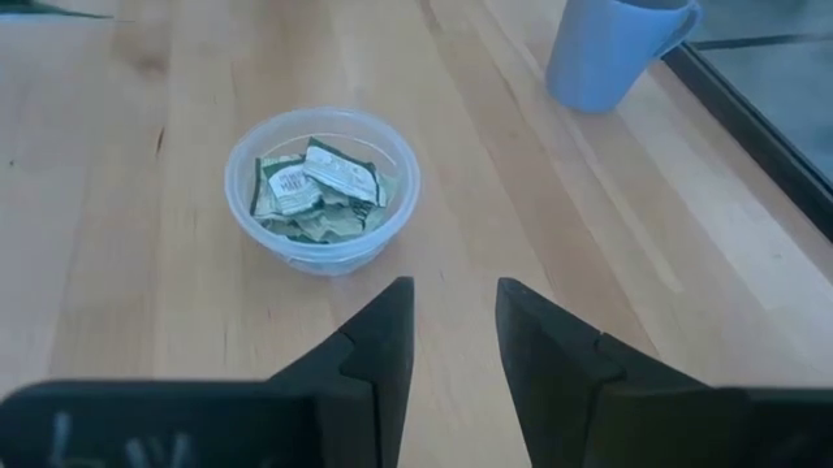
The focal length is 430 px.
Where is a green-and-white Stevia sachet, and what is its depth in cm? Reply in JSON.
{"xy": [342, 173], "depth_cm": 24.7}
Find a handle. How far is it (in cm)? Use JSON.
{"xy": [667, 44], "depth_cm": 34.0}
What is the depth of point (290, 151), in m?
0.256
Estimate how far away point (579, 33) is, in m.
0.333
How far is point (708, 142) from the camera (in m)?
0.377
